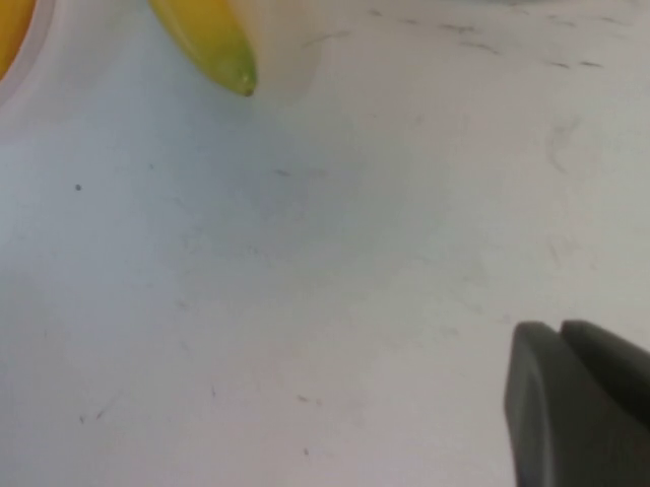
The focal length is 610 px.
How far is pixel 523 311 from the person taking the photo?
0.908ft

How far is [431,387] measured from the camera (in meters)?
0.28

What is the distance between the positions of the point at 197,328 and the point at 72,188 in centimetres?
10.3

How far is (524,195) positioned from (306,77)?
118 millimetres

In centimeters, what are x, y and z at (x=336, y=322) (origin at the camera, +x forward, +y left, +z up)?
(29.5, -1.0, -3.5)

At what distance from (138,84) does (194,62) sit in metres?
0.04

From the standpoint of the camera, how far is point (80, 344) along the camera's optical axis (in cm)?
32.9

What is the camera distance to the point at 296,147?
0.30m

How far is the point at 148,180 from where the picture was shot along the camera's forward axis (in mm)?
322

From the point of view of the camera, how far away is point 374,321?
0.953 ft

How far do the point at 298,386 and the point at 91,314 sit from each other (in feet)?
0.39

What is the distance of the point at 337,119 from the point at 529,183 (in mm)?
94

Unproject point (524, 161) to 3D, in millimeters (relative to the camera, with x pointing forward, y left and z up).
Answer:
(279, -95, 40)

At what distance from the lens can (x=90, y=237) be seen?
0.33m

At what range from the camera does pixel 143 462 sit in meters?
0.32

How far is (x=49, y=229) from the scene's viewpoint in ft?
1.10

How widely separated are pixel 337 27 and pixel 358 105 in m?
0.04

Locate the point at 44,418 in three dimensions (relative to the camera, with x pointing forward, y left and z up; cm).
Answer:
(33.3, 14.7, -9.1)
